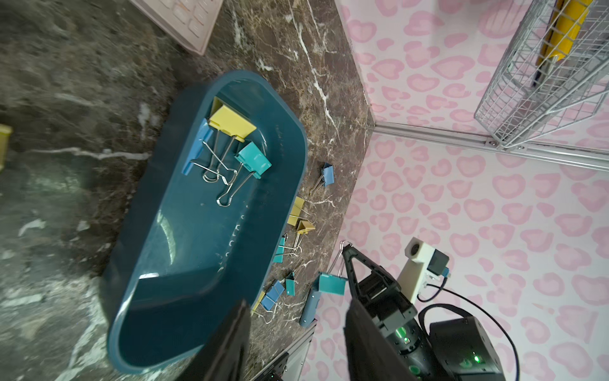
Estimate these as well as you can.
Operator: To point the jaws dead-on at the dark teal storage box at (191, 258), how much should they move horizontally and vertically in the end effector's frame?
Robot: The sideways and vertical offset from the gripper's axis to the dark teal storage box at (191, 258) is 4.9 inches left and 3.6 inches down.
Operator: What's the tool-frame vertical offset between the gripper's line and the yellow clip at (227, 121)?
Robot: To line the gripper up with the yellow clip at (227, 121) in its own frame, it must move 1.8 inches up.
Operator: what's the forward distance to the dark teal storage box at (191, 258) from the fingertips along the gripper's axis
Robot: Moving straight along its axis, the tool tip reaches the level of the dark teal storage box at (191, 258) after 5.0 inches.
